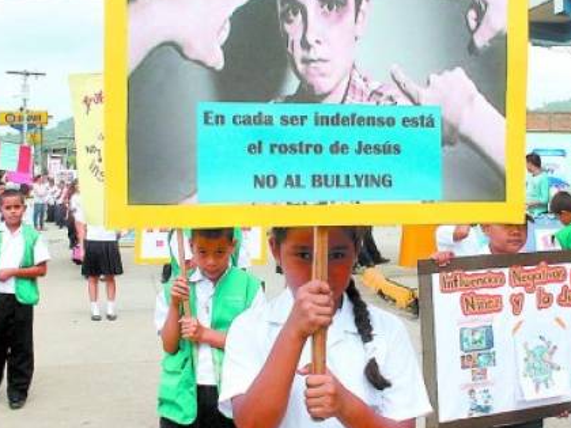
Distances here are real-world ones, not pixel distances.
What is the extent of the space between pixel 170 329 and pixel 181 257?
12.3 inches

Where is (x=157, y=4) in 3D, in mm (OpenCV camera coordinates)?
(-287, -469, 1950)

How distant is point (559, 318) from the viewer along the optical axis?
11.9 ft

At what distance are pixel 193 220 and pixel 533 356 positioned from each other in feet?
6.90

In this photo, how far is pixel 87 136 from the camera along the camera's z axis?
4964 mm

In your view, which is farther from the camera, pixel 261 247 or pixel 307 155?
pixel 261 247

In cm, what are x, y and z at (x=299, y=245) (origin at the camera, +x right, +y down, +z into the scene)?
(4, 8, 213)

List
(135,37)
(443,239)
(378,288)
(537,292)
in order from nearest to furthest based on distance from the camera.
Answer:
(135,37) → (537,292) → (443,239) → (378,288)

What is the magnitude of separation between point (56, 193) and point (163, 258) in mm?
26925

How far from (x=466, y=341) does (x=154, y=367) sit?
4.62 meters

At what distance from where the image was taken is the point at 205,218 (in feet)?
6.55

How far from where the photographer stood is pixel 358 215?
204 centimetres

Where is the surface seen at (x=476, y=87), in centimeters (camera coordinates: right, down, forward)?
(47, -31, 211)

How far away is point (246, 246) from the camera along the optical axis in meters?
6.84

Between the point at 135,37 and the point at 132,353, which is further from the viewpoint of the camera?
the point at 132,353

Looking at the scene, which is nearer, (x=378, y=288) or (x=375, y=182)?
(x=375, y=182)

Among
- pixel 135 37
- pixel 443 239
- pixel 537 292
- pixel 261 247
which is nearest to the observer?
pixel 135 37

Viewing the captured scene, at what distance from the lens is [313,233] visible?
2104mm

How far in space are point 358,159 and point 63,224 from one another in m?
26.4

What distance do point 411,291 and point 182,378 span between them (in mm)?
7015

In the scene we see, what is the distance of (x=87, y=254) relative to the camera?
10470 millimetres

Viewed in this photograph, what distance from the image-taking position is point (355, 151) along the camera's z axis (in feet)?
6.76

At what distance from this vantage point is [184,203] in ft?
6.50
